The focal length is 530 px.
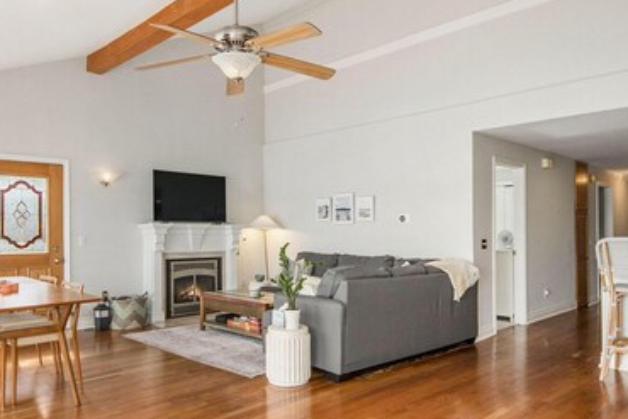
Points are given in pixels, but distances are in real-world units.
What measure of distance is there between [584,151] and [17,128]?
7.15 metres

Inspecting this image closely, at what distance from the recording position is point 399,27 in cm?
669

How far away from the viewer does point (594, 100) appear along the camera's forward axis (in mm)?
5043

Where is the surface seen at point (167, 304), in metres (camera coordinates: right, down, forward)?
(-1.99, 1.29, 6.97)

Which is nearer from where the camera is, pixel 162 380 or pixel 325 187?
pixel 162 380

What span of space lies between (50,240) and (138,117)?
1983 mm

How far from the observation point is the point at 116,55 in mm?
5887

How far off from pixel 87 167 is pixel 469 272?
15.3 feet

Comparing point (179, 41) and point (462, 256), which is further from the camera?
point (179, 41)

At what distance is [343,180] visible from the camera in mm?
7382

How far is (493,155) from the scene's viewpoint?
628 centimetres

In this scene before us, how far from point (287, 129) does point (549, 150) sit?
3.67 meters

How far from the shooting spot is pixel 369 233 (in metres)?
7.08

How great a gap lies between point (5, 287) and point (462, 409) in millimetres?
3412

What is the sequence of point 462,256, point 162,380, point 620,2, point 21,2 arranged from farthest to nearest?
point 462,256
point 620,2
point 162,380
point 21,2

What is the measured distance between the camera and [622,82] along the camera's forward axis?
16.1 ft

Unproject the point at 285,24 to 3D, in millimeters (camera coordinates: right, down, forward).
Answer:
(-459, -2889, 8317)

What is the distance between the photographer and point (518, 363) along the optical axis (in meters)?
4.88

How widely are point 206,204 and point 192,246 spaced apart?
646 mm

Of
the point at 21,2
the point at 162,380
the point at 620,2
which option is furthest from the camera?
the point at 620,2

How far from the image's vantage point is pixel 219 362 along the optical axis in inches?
187

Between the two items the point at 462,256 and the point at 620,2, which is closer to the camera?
the point at 620,2

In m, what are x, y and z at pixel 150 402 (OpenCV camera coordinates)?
(-1.17, 1.38, 3.64)
